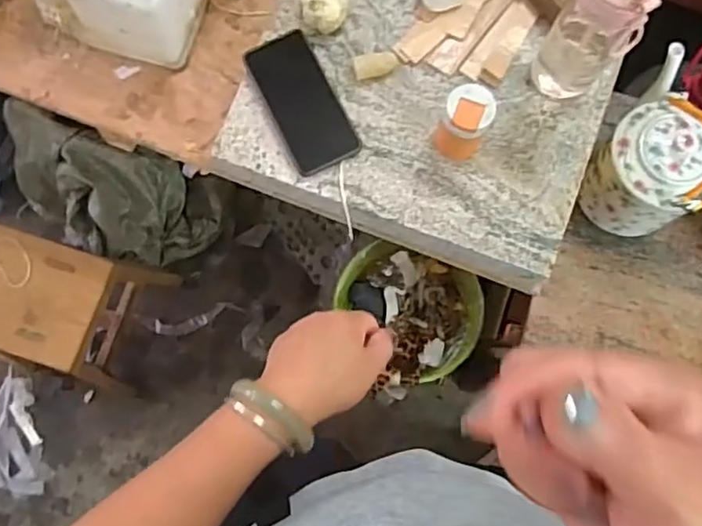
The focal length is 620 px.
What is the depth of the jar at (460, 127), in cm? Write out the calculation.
Opposite edges: (480, 84), (449, 160)
True size ≈ 8.6 cm
Size in the image = √((480 - 449)² + (160 - 84)²) = 82 px
Depth = focal length × true size / size in the image = 620 × 8.6 / 82 = 65.0 cm
